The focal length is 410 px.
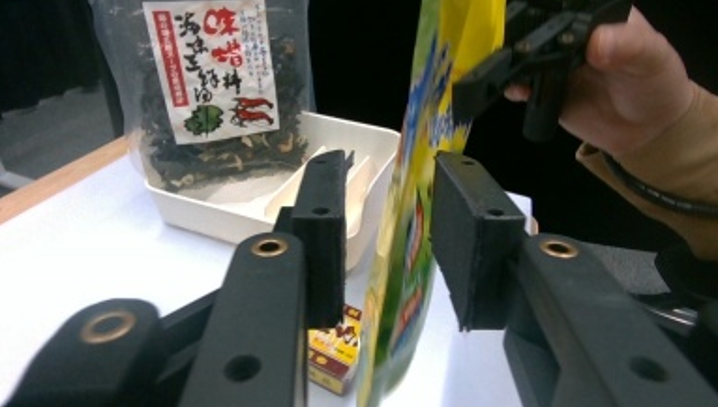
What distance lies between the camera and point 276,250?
79 millimetres

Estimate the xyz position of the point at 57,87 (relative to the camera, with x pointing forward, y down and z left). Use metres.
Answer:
(2.136, -0.610, 1.583)

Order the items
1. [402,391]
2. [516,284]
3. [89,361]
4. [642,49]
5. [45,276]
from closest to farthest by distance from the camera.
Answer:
[89,361], [516,284], [642,49], [402,391], [45,276]

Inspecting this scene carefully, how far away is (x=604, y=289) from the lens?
65 mm

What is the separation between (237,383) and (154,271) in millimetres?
364

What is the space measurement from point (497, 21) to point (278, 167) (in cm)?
29.4

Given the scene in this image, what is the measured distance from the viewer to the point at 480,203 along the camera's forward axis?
0.283 ft

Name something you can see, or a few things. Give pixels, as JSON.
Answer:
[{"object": "white divided tray", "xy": [248, 212]}]

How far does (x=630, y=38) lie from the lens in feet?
0.721

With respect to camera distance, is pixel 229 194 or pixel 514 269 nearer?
pixel 514 269

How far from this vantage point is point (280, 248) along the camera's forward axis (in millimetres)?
79

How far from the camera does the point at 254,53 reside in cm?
37.7

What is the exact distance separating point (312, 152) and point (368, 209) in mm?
132

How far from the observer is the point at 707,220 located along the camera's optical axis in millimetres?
309

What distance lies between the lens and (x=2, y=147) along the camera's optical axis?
5.816 ft

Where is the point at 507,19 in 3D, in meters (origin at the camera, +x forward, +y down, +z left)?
(0.242, -0.110, -0.089)

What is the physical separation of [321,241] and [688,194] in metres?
0.343

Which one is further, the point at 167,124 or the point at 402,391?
the point at 167,124
